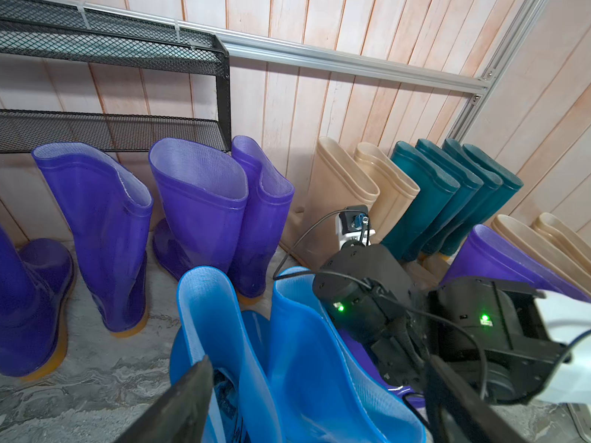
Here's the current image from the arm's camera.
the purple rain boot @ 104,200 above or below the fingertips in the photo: Above.
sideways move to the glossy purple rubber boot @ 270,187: 61 mm to the left.
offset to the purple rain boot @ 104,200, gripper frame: 272 mm to the left; 28 mm down; 237 mm forward.
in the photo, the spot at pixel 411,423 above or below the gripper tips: Below.
